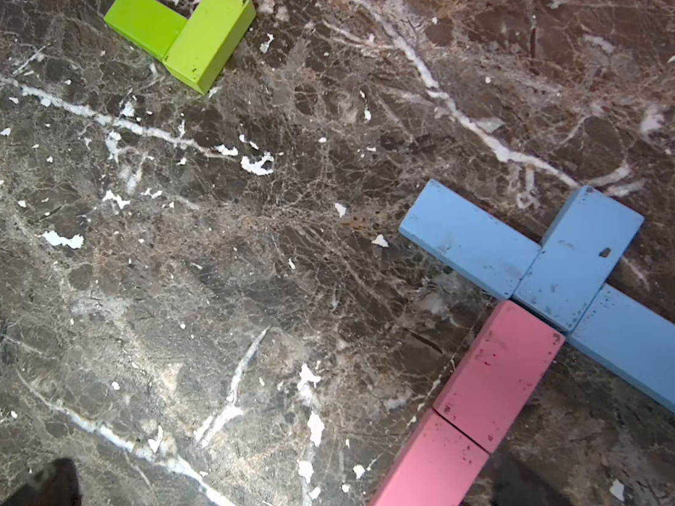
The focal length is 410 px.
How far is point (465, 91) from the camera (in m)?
0.228
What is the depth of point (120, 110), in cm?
27.6
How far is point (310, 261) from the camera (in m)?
0.231
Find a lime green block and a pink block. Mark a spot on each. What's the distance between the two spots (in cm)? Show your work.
Lime green block: pixel (204, 46), depth ≈ 25.2 cm
Pink block: pixel (439, 463), depth ≈ 18.8 cm
Offset in the image plane ≈ 24.0 cm
Depth offset = 25.2 - 18.8 = 6.4 cm
Distance = sqrt(offset in the image plane^2 + depth offset^2) = sqrt(24.0^2 + 6.4^2) = 24.8 cm
